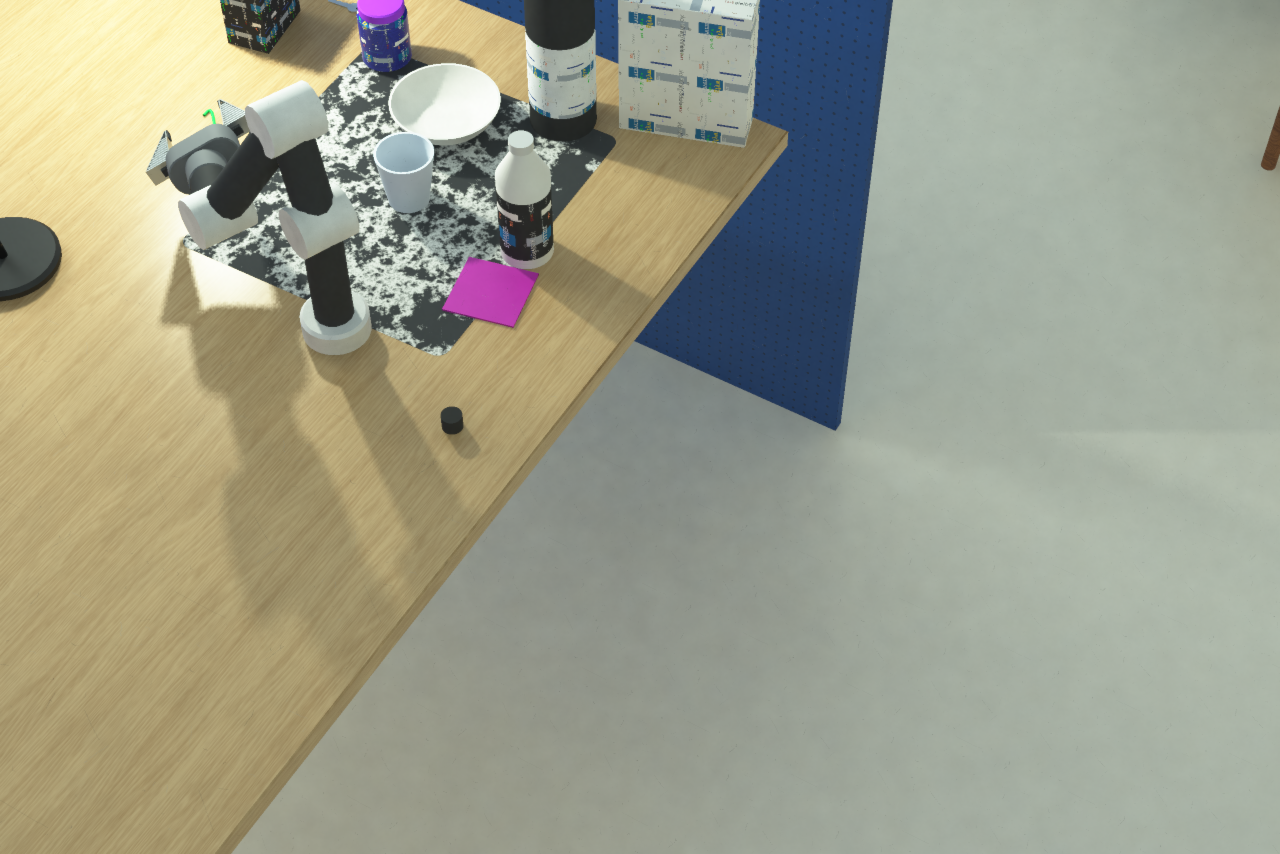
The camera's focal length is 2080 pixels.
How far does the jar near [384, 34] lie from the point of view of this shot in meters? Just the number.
2.73
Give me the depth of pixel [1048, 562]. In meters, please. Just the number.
3.40
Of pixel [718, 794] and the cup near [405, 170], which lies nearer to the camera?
cup near [405, 170]
